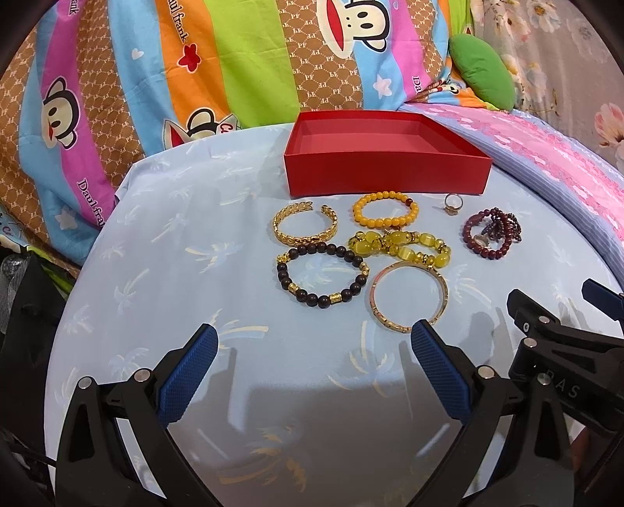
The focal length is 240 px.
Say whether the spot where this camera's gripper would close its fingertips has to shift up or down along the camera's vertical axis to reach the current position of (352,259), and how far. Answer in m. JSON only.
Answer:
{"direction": "up", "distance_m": 0.030}

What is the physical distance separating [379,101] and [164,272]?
537 millimetres

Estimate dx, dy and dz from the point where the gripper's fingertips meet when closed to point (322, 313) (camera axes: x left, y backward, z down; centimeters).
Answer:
(-0.7, -2.2, 0.5)

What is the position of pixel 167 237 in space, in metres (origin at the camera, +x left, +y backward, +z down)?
(0.160, -0.230, -0.018)

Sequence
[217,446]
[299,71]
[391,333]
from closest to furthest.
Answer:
[217,446]
[391,333]
[299,71]

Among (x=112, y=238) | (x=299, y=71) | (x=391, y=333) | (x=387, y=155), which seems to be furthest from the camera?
(x=299, y=71)

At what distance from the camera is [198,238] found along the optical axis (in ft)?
0.728

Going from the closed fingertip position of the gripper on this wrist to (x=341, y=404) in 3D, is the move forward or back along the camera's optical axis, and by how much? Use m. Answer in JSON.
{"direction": "back", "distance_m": 0.021}

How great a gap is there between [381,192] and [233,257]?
166 mm

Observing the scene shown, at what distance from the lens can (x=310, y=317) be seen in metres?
0.151

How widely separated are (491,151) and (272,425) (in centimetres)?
46.5

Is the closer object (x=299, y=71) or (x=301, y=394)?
(x=301, y=394)

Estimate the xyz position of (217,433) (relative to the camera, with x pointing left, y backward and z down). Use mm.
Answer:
(52, -98, 100)

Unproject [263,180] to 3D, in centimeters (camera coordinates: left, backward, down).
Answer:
(6.3, -29.7, -9.4)

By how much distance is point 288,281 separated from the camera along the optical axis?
168 millimetres

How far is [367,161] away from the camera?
8.69 inches

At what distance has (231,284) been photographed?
6.97 inches

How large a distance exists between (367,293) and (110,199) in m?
0.593

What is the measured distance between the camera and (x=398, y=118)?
386 mm

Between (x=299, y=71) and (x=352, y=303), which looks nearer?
(x=352, y=303)

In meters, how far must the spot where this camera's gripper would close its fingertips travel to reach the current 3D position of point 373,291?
0.052

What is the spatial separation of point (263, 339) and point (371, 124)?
41.9 cm

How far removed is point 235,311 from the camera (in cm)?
15.9

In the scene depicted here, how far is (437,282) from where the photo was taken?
0.159 meters

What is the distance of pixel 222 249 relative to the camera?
0.681ft
